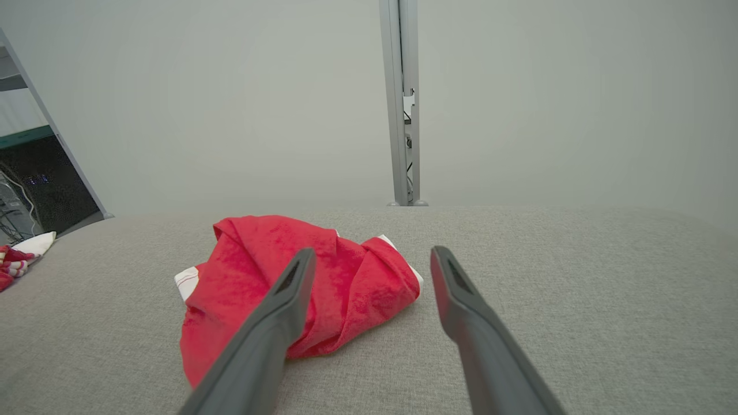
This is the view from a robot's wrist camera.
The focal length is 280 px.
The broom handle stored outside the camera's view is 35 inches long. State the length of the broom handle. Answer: The broom handle is 35 inches long.
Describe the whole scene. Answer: A crumpled red cloth with white edges lies on a grey surface, with two dark gripper fingers reaching in from the bottom. Behind it are pale grey panels and a metal post. At the left edge, there is a bit of red and white fabric and a dark area with cables.
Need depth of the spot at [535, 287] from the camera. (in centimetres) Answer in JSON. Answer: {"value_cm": 25.5}
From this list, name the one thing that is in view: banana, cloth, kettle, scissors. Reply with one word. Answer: Cloth
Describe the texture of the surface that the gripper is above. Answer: It is grey with a fine, speckled, fabric-like texture.
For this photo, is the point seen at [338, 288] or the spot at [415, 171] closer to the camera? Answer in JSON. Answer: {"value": "point seen at [338, 288]"}
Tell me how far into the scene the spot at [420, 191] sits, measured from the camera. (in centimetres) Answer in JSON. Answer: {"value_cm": 72.7}
